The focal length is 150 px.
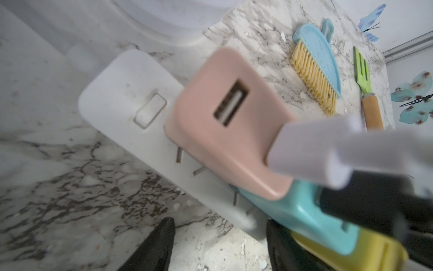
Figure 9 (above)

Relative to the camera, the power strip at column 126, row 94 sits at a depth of 0.089 metres.
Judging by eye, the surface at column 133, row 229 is 0.087 metres from the camera.
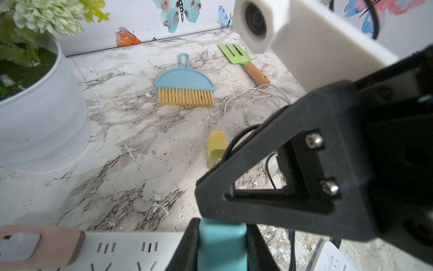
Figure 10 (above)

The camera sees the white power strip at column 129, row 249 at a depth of 0.160 metres.
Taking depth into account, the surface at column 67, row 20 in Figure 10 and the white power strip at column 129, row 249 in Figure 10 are 0.215 metres apart.
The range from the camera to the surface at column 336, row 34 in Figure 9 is 0.274 metres.
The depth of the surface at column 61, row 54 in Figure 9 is 0.079 metres.
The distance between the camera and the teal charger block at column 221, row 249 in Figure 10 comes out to 0.067 metres.
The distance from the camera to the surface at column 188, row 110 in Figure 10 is 0.296 metres.
